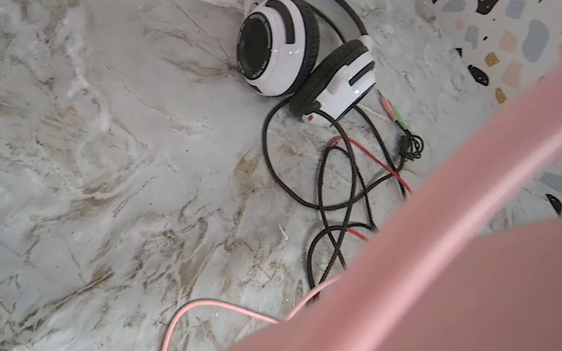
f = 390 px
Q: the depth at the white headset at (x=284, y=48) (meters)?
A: 0.403
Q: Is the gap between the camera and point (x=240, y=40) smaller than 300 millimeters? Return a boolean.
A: false
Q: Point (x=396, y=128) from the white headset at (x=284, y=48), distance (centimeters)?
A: 24.1
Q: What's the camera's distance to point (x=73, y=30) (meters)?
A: 0.375
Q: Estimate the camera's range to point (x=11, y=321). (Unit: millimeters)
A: 263
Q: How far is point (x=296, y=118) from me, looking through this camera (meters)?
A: 0.492
